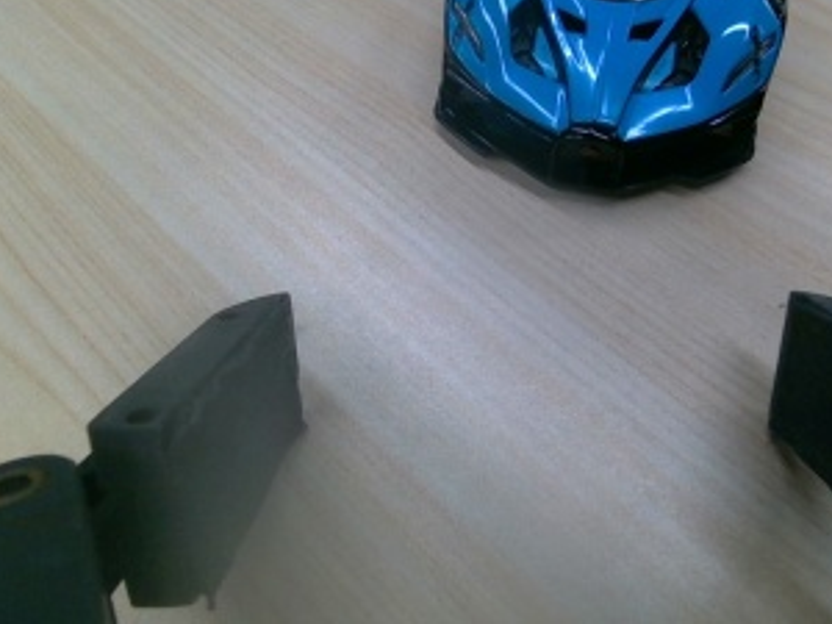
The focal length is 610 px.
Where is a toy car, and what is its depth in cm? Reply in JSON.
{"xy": [614, 62], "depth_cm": 11.6}
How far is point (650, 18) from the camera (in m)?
0.12
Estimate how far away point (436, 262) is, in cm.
11.8
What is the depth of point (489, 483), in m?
0.10
